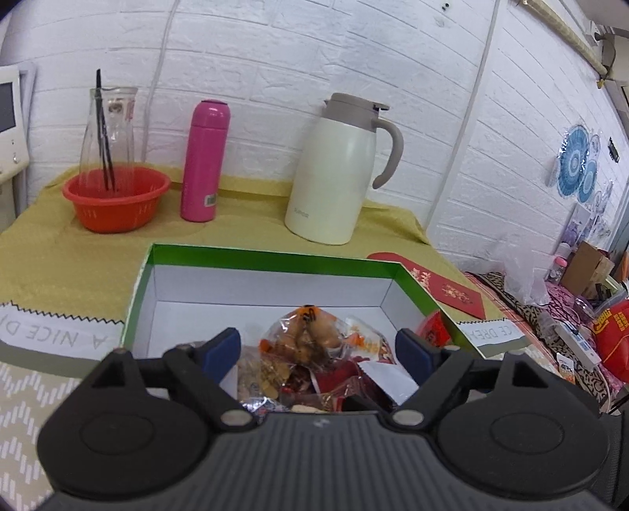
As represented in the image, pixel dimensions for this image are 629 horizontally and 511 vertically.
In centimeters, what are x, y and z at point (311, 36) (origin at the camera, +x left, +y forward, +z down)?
(2.3, 43.0, -42.2)

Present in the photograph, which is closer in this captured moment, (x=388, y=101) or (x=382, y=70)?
(x=382, y=70)

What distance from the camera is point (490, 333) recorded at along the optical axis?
40.3 cm

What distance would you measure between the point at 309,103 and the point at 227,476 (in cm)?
57.7

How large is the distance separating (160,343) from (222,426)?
0.220 metres

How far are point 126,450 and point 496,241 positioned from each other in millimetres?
1056

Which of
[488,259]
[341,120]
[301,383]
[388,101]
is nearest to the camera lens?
[301,383]

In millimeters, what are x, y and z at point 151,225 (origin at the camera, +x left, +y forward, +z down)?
(277, 408, -58)

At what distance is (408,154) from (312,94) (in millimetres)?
261

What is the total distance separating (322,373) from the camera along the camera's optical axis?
20.0cm

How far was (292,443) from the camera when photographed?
52mm

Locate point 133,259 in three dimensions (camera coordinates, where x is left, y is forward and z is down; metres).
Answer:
(0.247, 0.321, -0.003)

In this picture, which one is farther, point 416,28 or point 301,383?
point 416,28

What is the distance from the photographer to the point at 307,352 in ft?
0.674

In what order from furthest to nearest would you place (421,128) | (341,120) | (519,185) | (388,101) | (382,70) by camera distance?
(519,185)
(421,128)
(388,101)
(382,70)
(341,120)

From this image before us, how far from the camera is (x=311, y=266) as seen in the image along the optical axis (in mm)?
316

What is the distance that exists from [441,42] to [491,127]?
276mm

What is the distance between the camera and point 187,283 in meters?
0.276

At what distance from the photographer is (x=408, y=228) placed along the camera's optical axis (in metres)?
0.674

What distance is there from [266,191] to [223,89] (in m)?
0.222

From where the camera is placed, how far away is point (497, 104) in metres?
0.604

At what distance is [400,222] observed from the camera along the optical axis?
0.670 meters
